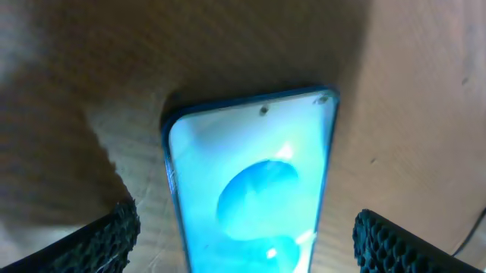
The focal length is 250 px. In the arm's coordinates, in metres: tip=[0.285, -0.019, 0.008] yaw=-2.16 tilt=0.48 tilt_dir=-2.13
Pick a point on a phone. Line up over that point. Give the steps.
Phone: pixel (250, 189)
Spot straight below the gripper: (228, 203)
Error right in the image ≈ 0.011 m
Error up in the image ≈ 0.004 m
Image right, in the arm's axes = (cos(yaw), sin(yaw)) = (cos(-2.16), sin(-2.16)) = (-0.556, -0.831)
Image up, in the arm's axes = (-sin(yaw), cos(yaw)) = (0.831, -0.556)
Move = error right · image right + error up · image up = 0.011 · (-0.556, -0.831) + 0.004 · (0.831, -0.556) = (-0.003, -0.011) m
Target = tip + move = (0.285, -0.019) + (-0.003, -0.011) = (0.282, -0.030) m
Length of the move = √((-0.003)² + (-0.011)²) = 0.011 m
Lined up before moving (within 0.02 m)? 0.011 < 0.02, so yes
